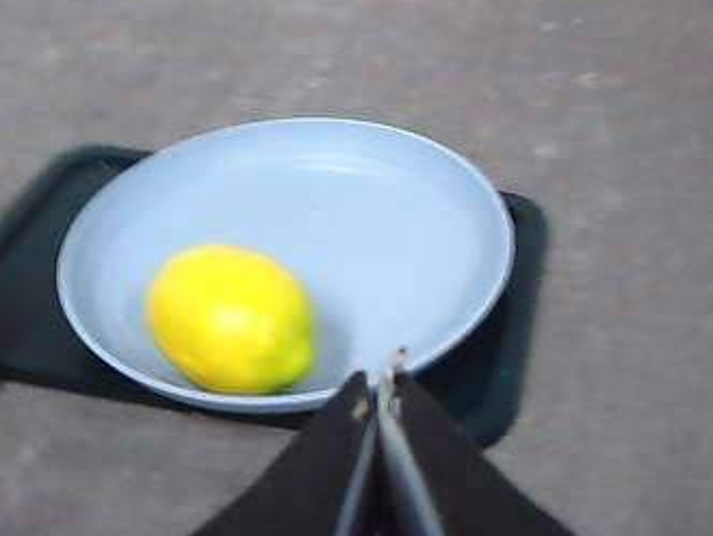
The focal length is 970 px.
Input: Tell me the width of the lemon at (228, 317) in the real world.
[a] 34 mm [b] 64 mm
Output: b
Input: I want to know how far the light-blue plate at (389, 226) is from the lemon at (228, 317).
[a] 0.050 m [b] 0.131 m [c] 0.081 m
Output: b
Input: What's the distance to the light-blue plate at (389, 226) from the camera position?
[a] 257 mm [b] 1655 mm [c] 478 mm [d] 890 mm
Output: c
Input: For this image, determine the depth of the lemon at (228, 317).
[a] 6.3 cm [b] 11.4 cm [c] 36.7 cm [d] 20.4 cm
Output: c
